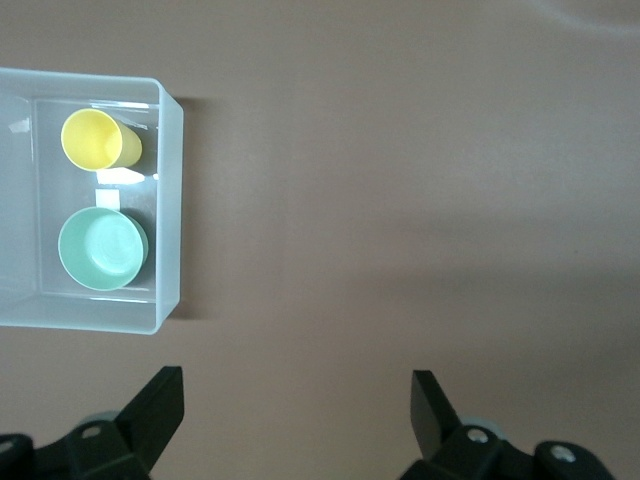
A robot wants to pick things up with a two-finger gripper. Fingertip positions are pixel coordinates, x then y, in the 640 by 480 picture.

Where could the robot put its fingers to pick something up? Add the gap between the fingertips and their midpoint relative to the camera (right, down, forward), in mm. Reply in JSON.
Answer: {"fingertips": [[110, 177], [122, 114]], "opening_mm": 90, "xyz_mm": [-293, -139, 545]}

